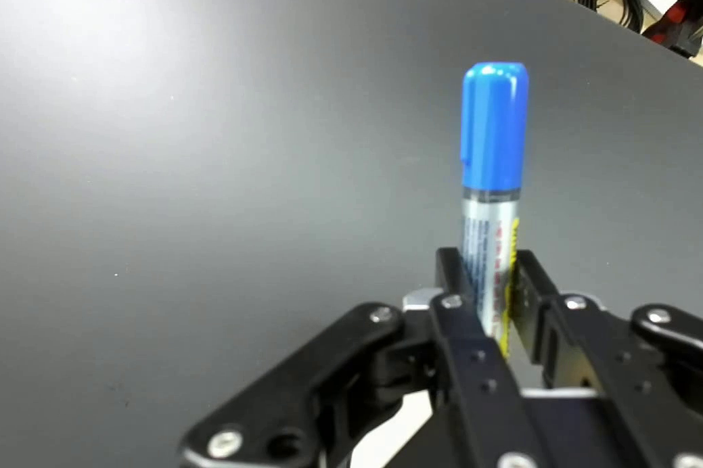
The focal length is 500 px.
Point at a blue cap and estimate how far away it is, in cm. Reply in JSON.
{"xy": [496, 80], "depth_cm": 14.1}
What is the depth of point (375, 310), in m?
0.121
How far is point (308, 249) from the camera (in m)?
0.341
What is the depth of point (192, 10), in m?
0.374
